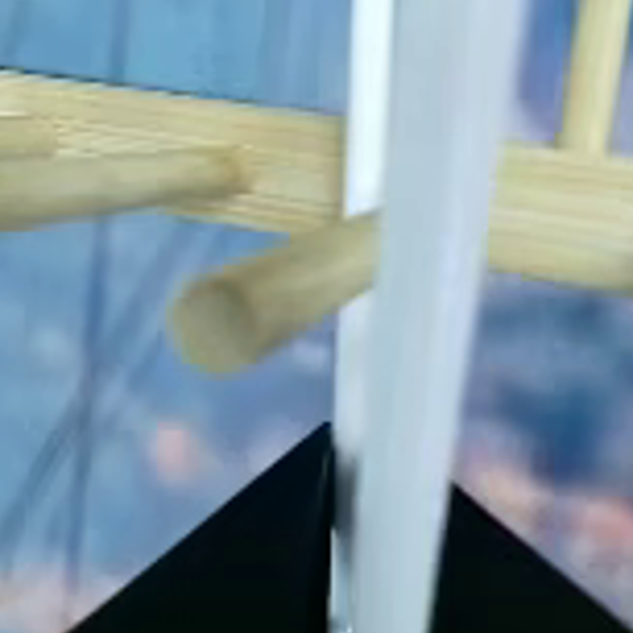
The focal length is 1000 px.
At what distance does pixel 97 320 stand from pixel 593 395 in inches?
3.85

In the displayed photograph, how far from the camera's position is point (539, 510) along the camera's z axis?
17.5 centimetres

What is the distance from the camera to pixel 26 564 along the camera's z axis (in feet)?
0.73

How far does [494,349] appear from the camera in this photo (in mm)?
172

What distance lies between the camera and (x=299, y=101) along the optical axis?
0.579ft

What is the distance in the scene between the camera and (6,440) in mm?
217

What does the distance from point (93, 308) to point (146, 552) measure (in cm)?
5.3

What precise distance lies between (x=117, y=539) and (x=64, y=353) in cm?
4.1

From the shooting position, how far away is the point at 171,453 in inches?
7.92

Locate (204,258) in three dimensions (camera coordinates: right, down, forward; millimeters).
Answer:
(-21, -11, 189)

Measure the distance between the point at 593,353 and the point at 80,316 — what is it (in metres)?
0.10

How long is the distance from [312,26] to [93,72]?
4.7 cm

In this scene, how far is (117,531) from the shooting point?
21.0 cm

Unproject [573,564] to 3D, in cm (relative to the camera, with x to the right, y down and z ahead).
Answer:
(4.5, 4.4, 17.5)

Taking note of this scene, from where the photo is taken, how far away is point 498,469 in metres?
0.18

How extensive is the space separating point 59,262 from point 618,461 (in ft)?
0.37

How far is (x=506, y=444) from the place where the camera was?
0.17 m

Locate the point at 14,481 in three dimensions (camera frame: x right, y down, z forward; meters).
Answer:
(-0.066, 0.036, 0.218)
